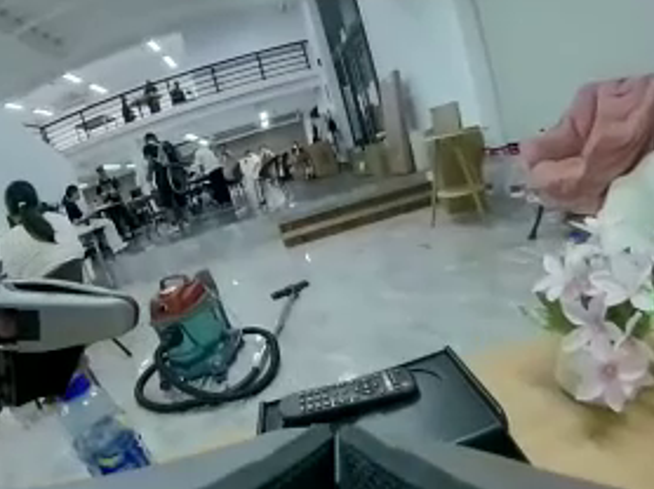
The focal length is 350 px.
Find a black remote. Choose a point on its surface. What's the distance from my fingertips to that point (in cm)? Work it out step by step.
Where the fingertips would meet: at (310, 419), depth: about 10.7 cm
Black remote: at (332, 403), depth: about 36.8 cm
Ahead = object depth - fingertip depth = 36.8 - 10.7 = 26.1 cm
Right of the fingertips: about 0.7 cm
Down from the fingertips: about 11.1 cm
Total distance = sqrt(ahead^2 + right^2 + down^2) = sqrt(26.1^2 + 0.7^2 + 11.1^2) = 28.4 cm
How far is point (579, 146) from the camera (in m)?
1.79
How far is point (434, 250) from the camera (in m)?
2.31
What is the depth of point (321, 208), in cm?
384.4
